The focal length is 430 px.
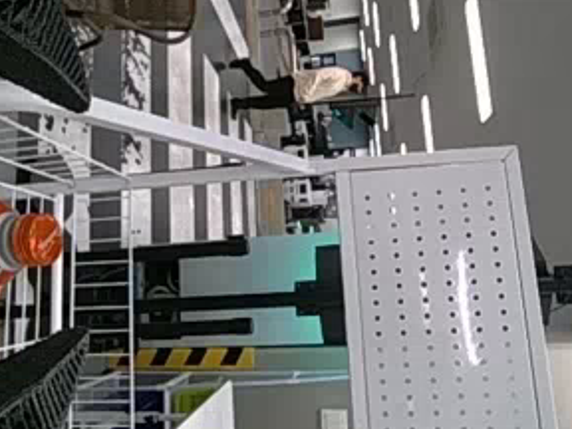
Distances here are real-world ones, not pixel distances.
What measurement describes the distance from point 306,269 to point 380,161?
1.785 m

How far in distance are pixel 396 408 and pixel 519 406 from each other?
11.8cm

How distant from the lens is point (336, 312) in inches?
55.41

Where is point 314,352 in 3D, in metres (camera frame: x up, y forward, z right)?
(-0.681, 2.123, 0.139)

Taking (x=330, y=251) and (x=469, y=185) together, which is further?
(x=330, y=251)

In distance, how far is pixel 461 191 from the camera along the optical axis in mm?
466

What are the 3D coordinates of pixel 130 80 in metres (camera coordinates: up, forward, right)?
(0.884, 2.778, -1.029)

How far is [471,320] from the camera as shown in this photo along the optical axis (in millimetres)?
445

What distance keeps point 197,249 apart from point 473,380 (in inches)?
55.49

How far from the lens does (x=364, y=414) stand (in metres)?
0.442

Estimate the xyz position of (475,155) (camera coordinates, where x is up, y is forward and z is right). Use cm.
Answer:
(6.3, 47.1, 20.2)

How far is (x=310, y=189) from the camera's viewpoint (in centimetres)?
974.7

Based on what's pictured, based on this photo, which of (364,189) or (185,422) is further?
(185,422)

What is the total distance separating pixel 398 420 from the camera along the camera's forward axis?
43.8 cm

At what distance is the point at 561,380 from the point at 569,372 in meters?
0.049

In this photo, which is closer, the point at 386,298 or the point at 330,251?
the point at 386,298

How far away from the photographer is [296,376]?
1953mm

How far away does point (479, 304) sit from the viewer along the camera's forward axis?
0.447m

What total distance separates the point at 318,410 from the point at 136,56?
8.167 feet

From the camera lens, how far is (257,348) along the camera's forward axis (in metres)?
2.168

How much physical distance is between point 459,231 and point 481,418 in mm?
186

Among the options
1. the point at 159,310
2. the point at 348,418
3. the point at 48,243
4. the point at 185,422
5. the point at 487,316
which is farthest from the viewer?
the point at 348,418

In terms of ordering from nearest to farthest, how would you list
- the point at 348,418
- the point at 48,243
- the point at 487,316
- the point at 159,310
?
1. the point at 48,243
2. the point at 487,316
3. the point at 159,310
4. the point at 348,418
